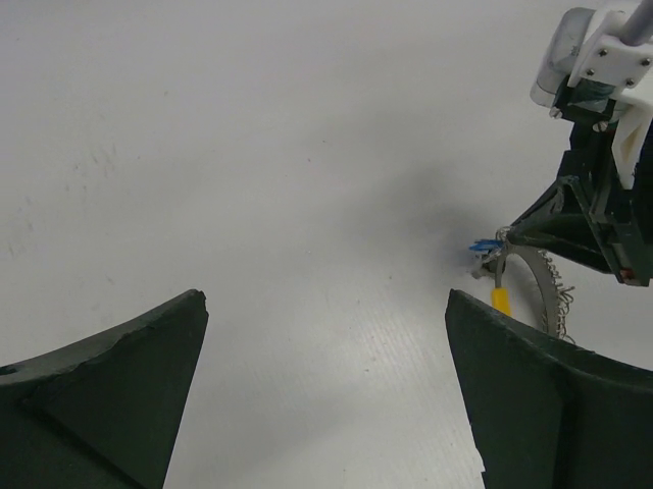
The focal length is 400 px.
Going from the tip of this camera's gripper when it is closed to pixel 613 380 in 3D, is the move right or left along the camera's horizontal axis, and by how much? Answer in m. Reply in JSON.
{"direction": "right", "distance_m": 0.049}

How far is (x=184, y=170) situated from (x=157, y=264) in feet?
0.32

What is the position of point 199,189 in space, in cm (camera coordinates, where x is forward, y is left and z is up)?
(39.0, 12.4, 5.7)

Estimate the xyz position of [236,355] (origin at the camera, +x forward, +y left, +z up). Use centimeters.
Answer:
(35.3, 8.0, -9.4)

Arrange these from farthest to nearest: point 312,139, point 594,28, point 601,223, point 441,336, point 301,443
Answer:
1. point 312,139
2. point 441,336
3. point 301,443
4. point 601,223
5. point 594,28

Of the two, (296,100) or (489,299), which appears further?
(296,100)

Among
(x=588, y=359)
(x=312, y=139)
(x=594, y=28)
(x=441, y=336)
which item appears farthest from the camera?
(x=312, y=139)

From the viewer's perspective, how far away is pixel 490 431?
10.8cm

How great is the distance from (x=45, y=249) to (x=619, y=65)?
434 mm

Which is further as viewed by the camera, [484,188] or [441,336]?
[484,188]

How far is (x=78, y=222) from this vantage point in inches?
14.64

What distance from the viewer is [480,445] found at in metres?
0.12

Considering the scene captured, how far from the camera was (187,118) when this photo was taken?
0.41 meters

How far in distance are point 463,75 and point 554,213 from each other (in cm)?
26.5

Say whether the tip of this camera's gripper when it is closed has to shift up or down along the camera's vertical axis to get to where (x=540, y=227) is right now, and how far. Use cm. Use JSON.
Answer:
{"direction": "up", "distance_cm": 3.3}

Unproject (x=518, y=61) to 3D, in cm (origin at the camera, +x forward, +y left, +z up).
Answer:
(46.3, -22.4, 21.9)

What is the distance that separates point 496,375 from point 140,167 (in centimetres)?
38.4

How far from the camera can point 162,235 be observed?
375 millimetres

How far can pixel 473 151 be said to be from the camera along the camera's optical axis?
0.43 metres

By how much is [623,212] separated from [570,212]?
0.148 ft

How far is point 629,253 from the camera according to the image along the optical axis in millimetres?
221

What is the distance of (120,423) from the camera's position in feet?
0.29

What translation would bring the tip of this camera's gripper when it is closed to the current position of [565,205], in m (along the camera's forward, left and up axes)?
(0.089, -0.143, 0.044)

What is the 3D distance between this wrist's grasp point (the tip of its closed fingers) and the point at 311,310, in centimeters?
22.3

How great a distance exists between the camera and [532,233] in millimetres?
296

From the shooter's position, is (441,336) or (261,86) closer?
(441,336)

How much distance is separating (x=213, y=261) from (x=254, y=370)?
0.349ft
